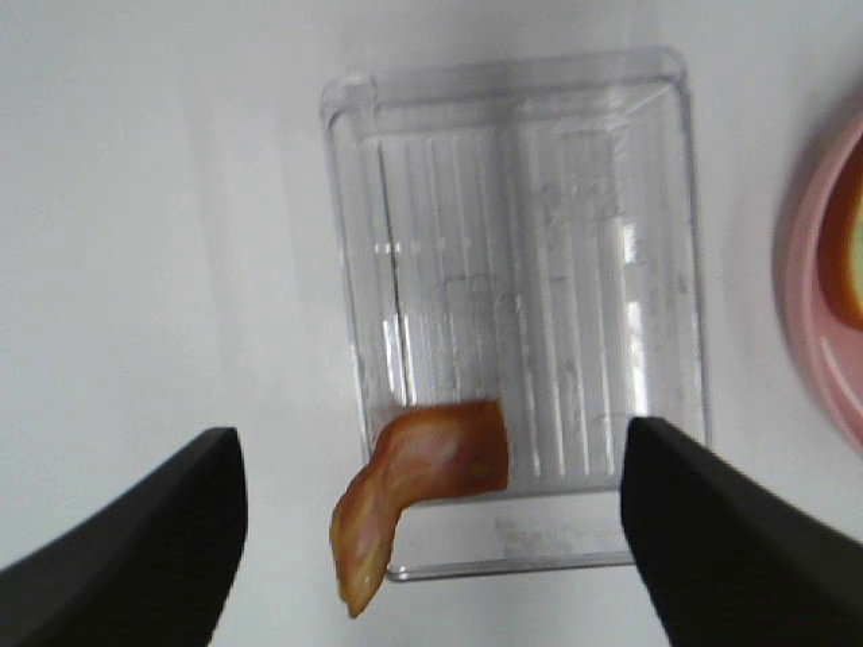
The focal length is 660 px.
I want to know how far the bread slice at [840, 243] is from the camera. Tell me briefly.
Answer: Roughly 27.5 centimeters from the viewpoint.
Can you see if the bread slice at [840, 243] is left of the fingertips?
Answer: no
